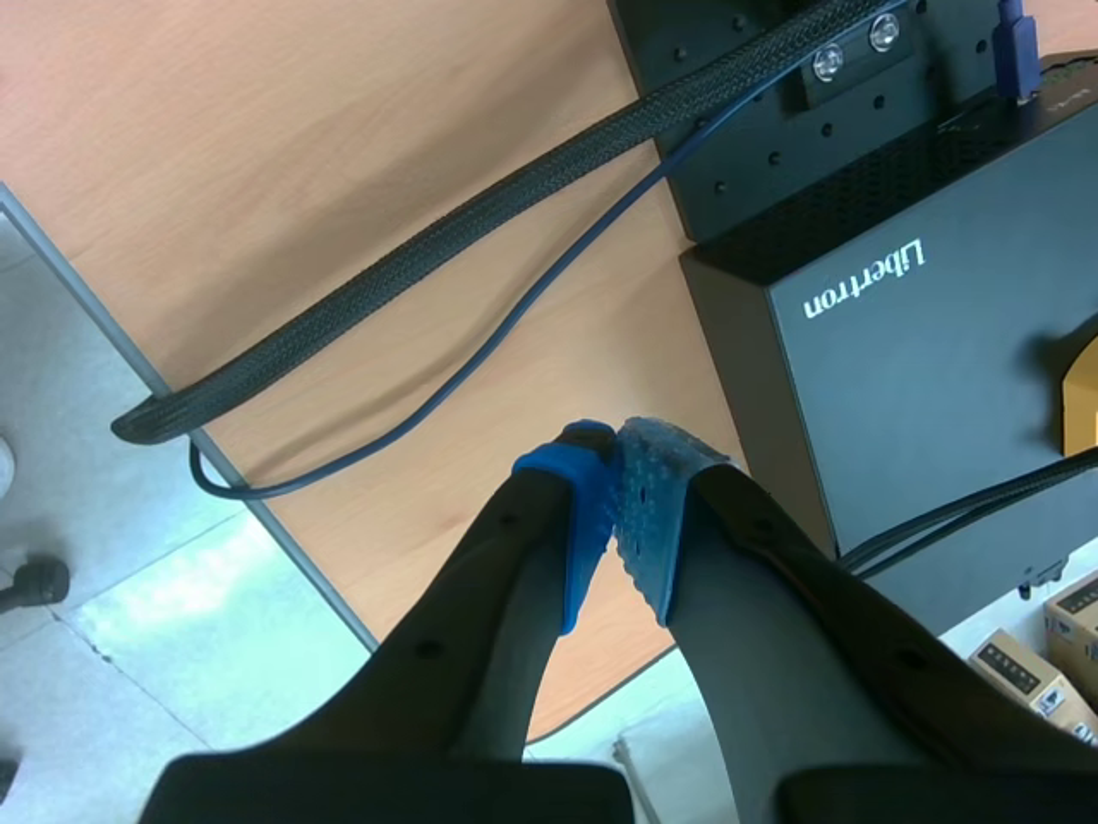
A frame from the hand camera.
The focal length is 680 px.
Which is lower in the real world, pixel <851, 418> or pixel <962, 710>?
pixel <851, 418>
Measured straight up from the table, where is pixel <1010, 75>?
about 3.1 cm
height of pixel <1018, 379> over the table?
about 7.7 cm
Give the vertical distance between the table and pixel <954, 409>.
about 7.7 cm
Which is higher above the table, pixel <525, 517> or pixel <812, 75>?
pixel <525, 517>
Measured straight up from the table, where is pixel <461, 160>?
about 0.0 cm
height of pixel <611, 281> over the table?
about 0.0 cm
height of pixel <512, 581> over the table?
about 23.7 cm
